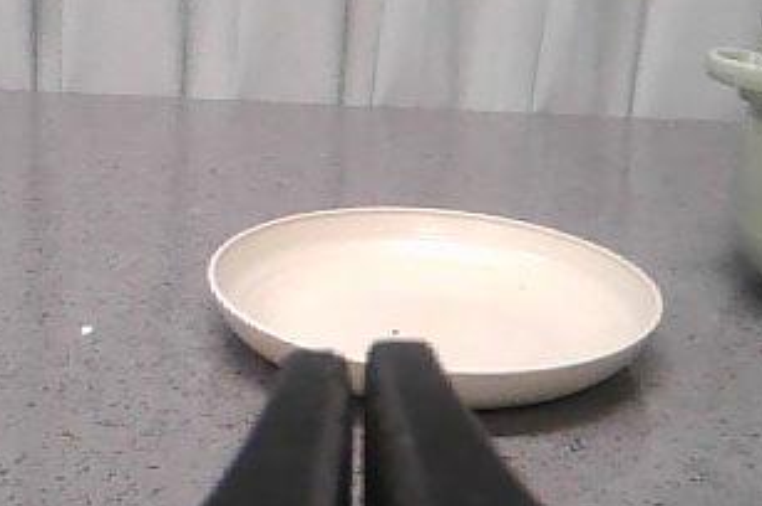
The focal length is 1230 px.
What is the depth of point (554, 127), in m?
0.954
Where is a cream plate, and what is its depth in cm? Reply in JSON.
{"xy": [435, 296], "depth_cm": 56.4}
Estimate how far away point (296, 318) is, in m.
0.524
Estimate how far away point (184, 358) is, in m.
0.503
